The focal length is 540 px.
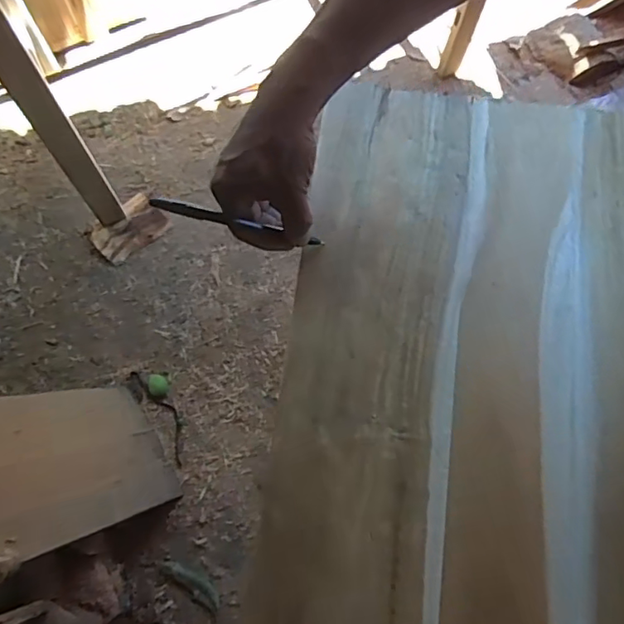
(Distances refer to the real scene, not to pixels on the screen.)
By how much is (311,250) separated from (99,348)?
90.1cm

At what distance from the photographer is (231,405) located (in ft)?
3.888

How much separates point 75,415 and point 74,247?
446 mm

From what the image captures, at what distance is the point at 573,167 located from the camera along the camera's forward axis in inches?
20.42

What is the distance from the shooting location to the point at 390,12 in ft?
1.129

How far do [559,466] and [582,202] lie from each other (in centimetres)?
23.2

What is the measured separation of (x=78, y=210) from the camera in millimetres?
1303

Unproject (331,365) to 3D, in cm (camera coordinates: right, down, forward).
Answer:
(1.5, 4.0, 43.0)

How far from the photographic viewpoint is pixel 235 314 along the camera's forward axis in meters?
1.243

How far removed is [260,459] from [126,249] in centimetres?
56.7

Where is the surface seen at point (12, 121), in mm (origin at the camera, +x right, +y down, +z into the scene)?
(-787, -502, 1379)

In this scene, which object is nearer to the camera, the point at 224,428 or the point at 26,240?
the point at 224,428

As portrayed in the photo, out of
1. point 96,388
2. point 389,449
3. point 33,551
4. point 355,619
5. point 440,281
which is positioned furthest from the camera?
point 96,388

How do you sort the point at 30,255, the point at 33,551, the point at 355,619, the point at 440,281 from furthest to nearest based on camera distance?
the point at 30,255, the point at 33,551, the point at 440,281, the point at 355,619

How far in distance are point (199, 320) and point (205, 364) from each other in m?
0.102

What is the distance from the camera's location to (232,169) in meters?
0.383

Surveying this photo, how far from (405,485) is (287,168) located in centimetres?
24.5

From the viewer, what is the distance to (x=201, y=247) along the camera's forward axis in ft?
4.197

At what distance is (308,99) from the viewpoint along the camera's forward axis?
0.368 metres

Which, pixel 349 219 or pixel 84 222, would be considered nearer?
pixel 349 219

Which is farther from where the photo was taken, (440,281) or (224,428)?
(224,428)

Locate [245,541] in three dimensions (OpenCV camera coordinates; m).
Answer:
(-0.131, 0.447, 1.111)

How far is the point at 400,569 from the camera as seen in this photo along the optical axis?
0.387 m
